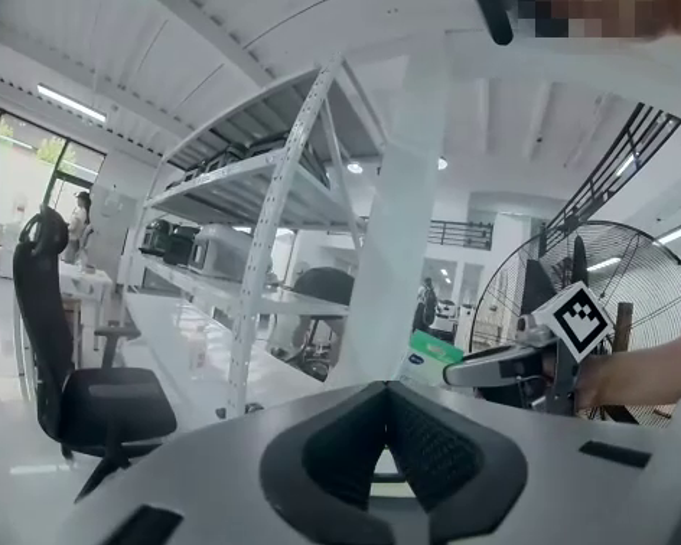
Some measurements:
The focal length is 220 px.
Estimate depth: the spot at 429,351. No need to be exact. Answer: 235 mm
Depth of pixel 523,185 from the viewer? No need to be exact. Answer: 4533 mm
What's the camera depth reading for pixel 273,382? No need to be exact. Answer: 980 mm
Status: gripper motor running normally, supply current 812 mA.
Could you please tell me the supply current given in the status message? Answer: 812 mA
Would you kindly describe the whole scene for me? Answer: This is a bright indoor workspace seen through a wide-angle lens, with white shelving holding several items and a black office chair to the left. On the right, a person's arm is beside a device bearing a black-and-white square marker, with a large round fan behind it. Dark gripper jaws are in the foreground, and a few people can be seen in the background.
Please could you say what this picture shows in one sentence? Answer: The picture shows a wide-angle view from a gripper in a bright, white workshop or office with shelves, a black chair, a large fan and a person's arm holding a device with a square marker.
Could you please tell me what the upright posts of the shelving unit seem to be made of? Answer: White-painted metal
